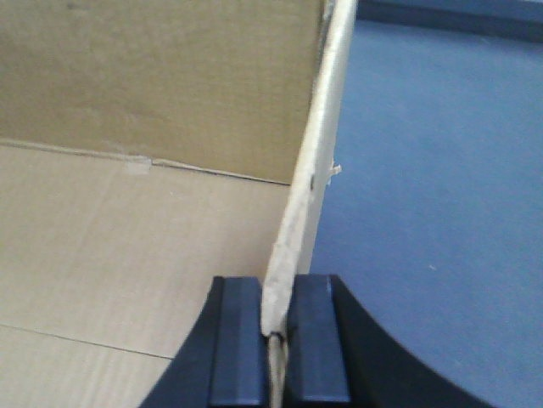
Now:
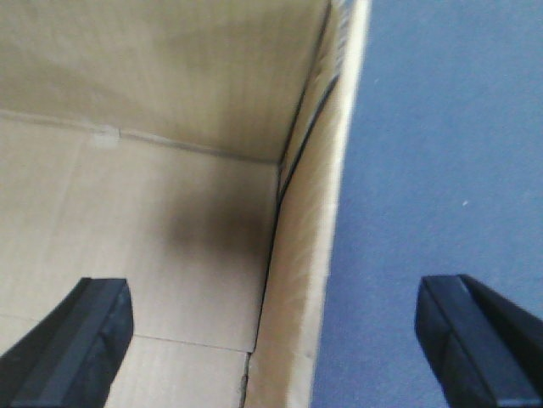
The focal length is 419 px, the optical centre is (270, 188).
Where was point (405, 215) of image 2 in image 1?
[472, 285]
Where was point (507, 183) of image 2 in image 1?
out of view
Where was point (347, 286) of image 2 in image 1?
[430, 333]
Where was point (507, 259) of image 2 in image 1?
out of view
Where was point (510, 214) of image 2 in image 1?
out of view
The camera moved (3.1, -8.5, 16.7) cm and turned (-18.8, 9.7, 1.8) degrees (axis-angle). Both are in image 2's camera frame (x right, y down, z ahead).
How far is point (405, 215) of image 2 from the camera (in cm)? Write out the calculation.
Same point in image 1: (472, 285)
Lens distortion: small
Corrected for the turn = (472, 285) rotated by (18.8, -9.7, -1.8) degrees = (388, 139)
Parallax in y = 139 − 215 = -76 px
Pixels from centre = 139 − 188 = -49 px
Depth = (focal length × move down − pixels from centre × move ahead) ÷ parallax = (419 × (-8.5) − (-49) × 16.7) ÷ (-76) = (-3561.5 − (-818.3)) ÷ (-76) = -2743.2 ÷ (-76) = 36.1 cm
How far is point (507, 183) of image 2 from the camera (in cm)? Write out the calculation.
Same point in image 1: out of view, so can't triangulate
Depth by eye ≈ 37.1 cm
